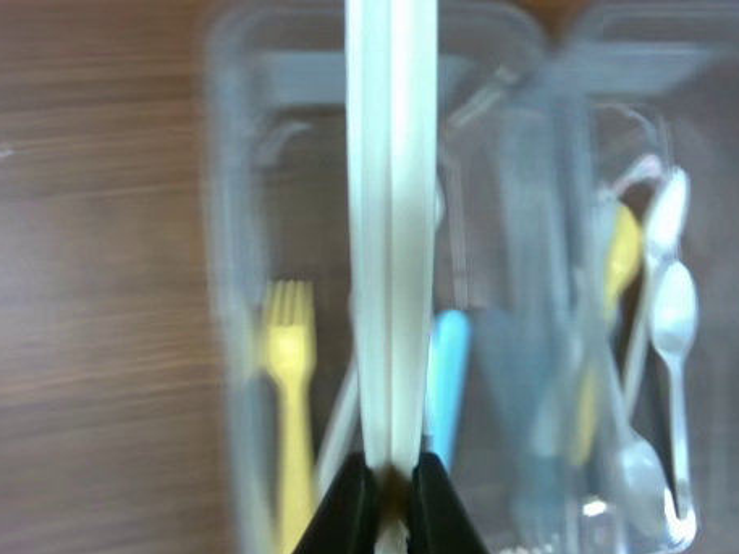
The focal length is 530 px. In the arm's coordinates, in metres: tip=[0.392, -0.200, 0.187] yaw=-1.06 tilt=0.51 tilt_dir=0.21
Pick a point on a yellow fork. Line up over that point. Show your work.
Yellow fork: at (290, 349)
Where the gripper would land: (335, 362)
Error right in the picture: about -0.025 m
Error up in the picture: about 0.007 m
Picture right, in the arm's axes = (cos(yaw), sin(yaw)) = (cos(-1.06), sin(-1.06)) = (0.489, -0.872)
Picture up, in the arm's axes = (-sin(yaw), cos(yaw)) = (0.872, 0.489)
Move = error right * picture right + error up * picture up = -0.025 * (0.489, -0.872) + 0.007 * (0.872, 0.489) = (-0.006, 0.025) m
Target = tip + move = (0.392, -0.200) + (-0.006, 0.025) = (0.386, -0.175) m
Length of the move = sqrt((-0.006)^2 + 0.025^2) = 0.026 m
Already lined up (within 0.02 m)? 0.026 >= 0.02, so no
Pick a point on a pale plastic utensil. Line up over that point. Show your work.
Pale plastic utensil: at (667, 212)
Where the gripper would land: (335, 362)
Error right in the picture: about 0.206 m
Error up in the picture: about 0.094 m
Picture right, in the arm's axes = (cos(yaw), sin(yaw)) = (cos(-1.06), sin(-1.06)) = (0.489, -0.872)
Picture up, in the arm's axes = (-sin(yaw), cos(yaw)) = (0.872, 0.489)
Move = error right * picture right + error up * picture up = 0.206 * (0.489, -0.872) + 0.094 * (0.872, 0.489) = (0.183, -0.134) m
Target = tip + move = (0.392, -0.200) + (0.183, -0.134) = (0.575, -0.334) m
Length of the move = sqrt(0.183^2 + (-0.134)^2) = 0.227 m
Already lined up (within 0.02 m)? 0.227 >= 0.02, so no
